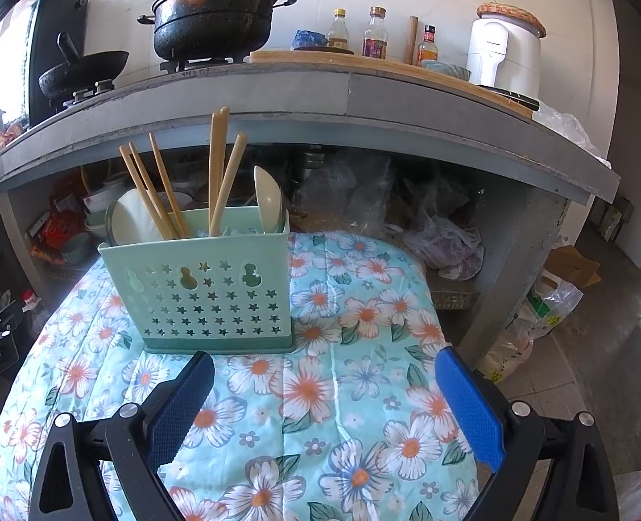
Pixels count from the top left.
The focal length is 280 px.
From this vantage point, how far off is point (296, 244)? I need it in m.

0.461 m or so.

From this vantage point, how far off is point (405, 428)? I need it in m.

0.223 m or so.

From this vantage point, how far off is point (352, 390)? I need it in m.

0.252 m or so.

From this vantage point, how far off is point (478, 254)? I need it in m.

0.593 m or so.

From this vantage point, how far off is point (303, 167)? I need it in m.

0.831 m or so.

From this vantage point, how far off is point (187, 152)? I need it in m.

0.816 m or so.

